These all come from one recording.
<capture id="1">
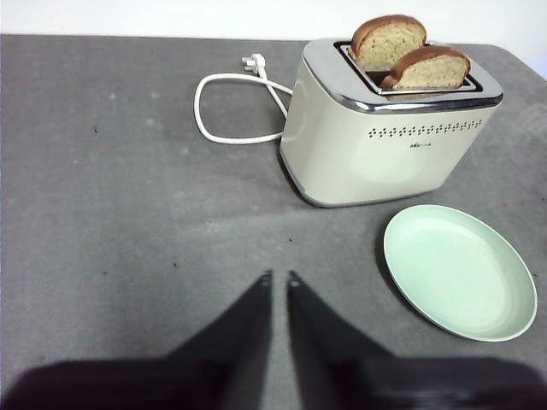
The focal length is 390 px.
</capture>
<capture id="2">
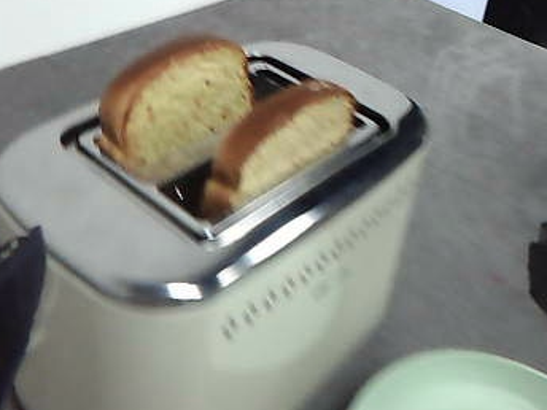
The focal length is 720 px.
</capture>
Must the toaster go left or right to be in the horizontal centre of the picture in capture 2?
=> right
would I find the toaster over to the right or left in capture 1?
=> right
